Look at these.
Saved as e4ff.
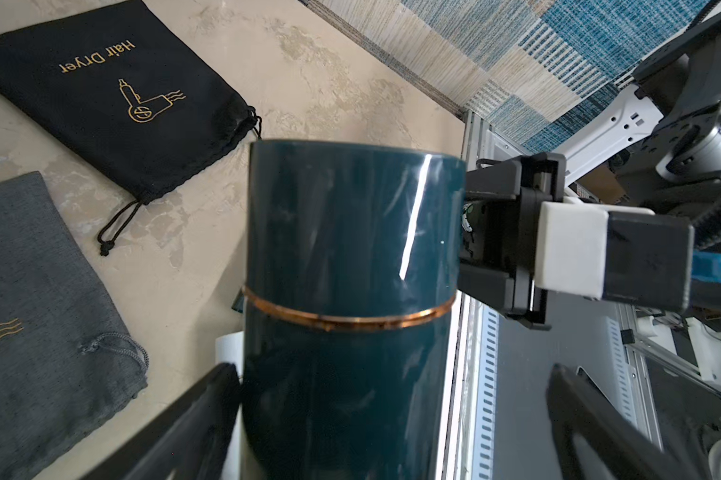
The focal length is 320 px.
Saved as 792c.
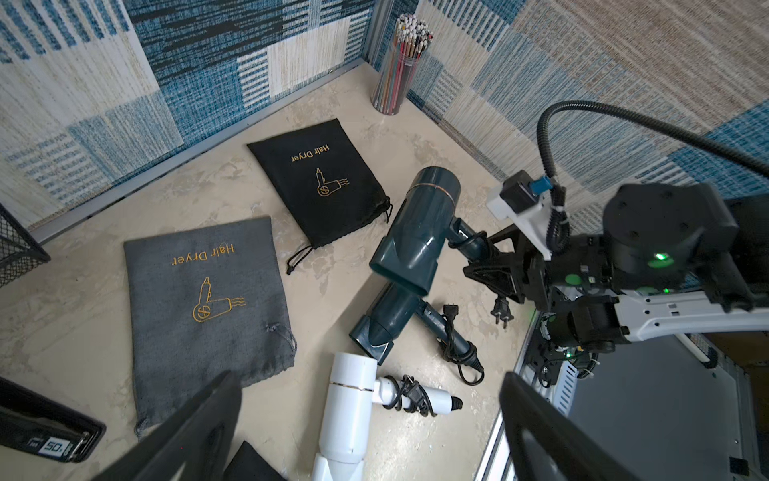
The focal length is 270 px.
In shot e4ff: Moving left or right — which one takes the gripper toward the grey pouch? left
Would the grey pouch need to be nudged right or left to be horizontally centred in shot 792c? right
